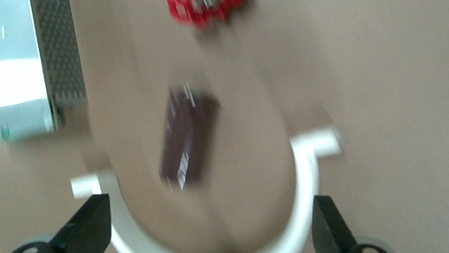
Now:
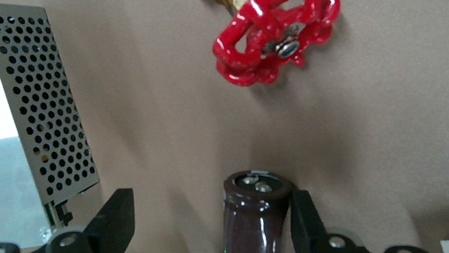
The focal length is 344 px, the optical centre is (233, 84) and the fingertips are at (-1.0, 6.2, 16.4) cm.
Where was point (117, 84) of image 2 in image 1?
[109, 31]
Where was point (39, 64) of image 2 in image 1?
[57, 12]
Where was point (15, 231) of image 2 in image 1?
[26, 121]
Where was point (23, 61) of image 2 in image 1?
[47, 7]
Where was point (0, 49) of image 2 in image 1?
out of view
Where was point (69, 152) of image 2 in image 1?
[69, 74]
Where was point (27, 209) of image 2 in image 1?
[36, 105]
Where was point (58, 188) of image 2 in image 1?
[59, 96]
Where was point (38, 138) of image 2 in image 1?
[50, 59]
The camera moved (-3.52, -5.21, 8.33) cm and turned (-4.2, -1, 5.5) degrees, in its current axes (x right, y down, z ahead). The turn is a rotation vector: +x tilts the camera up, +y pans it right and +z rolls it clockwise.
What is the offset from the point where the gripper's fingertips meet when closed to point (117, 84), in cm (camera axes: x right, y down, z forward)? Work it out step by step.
Same point in image 1: (109, 31)
Lens distortion: small
Without the rotation = (109, 31) rotated by (4.2, 1, -5.5) degrees = (108, 17)
Disparity in y = 17 - 84 = -67 px
Pixels from centre = 17 - 84 = -67 px
Depth = (focal length * move down - pixels from centre * move ahead) / disparity = (344 * (-5.21) - (-67) * 8.33) / (-67) = (-1792.24 - (-558.11)) / (-67) = -1234.13 / (-67) = 18.4 cm
Right of the camera = (x - centre x) * depth / focal length = (117 - 233) * 18.4 / 344 = -6.2 cm
Down from the camera = (y - centre y) * depth / focal length = (84 - 84) * 18.4 / 344 = 0.0 cm
From the fingertips = (right, down, depth) - fingertips = (-6.2, 0.0, 18.4) - (-1.0, 6.2, 16.4) = (-5.2, -6.2, 2.0) cm
Between the fingers? no
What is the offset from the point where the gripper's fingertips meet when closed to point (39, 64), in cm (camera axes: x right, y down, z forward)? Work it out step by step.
Same point in image 1: (57, 12)
Lens distortion: small
Without the rotation = (57, 12) rotated by (4.2, 1, -5.5) degrees = (54, 3)
Disparity in y = 3 - 64 = -61 px
Pixels from centre = 3 - 84 = -81 px
Depth = (focal length * move down - pixels from centre * move ahead) / disparity = (344 * (-5.21) - (-81) * 8.33) / (-61) = (-1792.24 - (-674.73)) / (-61) = -1117.51 / (-61) = 18.3 cm
Right of the camera = (x - centre x) * depth / focal length = (39 - 233) * 18.3 / 344 = -10.3 cm
Down from the camera = (y - centre y) * depth / focal length = (64 - 84) * 18.3 / 344 = -1.1 cm
From the fingertips = (right, down, depth) - fingertips = (-10.3, -1.1, 18.3) - (-1.0, 6.2, 16.4) = (-9.3, -7.3, 1.9) cm
Between the fingers? no
